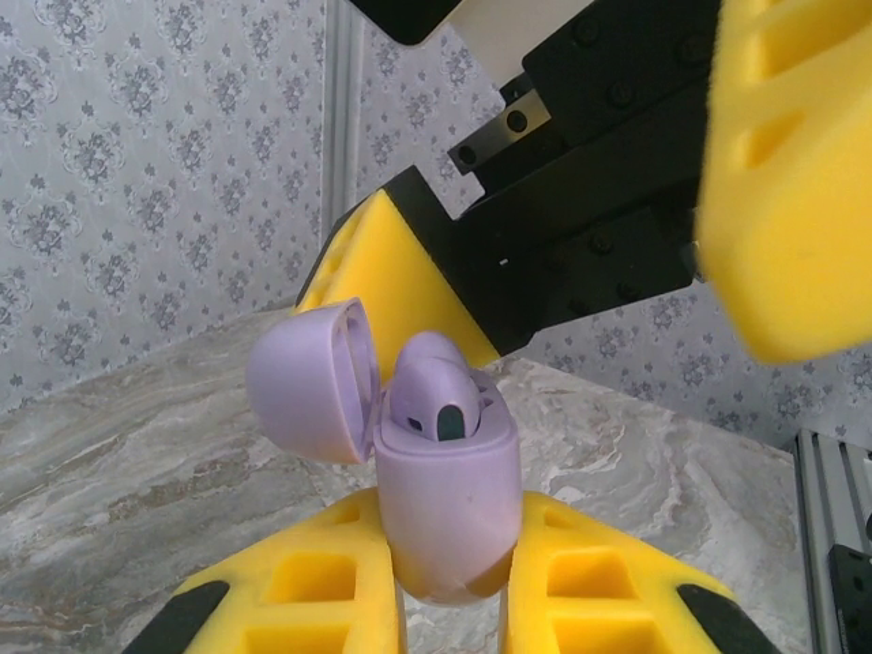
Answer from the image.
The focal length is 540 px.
Q1. Can you tell how far the lilac earbud at pixel (x=433, y=391) is from the camera?
A1. 7.0 cm

Q2. please estimate depth for the lilac charging case
A2. 6.9 cm

Q3. Let's figure out how wide the lilac earbud at pixel (x=433, y=391) is.
A3. 1.2 cm

